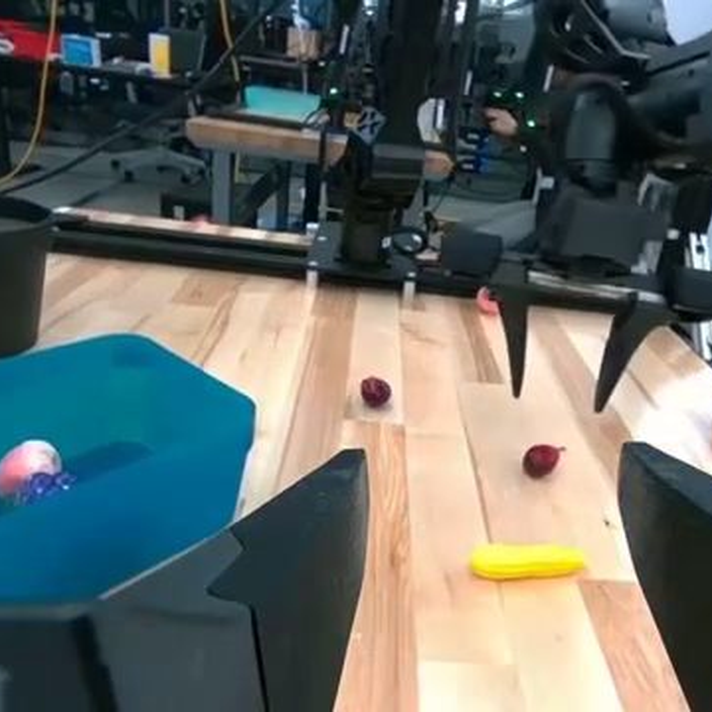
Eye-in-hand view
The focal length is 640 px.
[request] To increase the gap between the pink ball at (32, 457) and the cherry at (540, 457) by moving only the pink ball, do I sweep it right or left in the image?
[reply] left
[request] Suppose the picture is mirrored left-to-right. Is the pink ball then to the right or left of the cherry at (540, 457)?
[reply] right
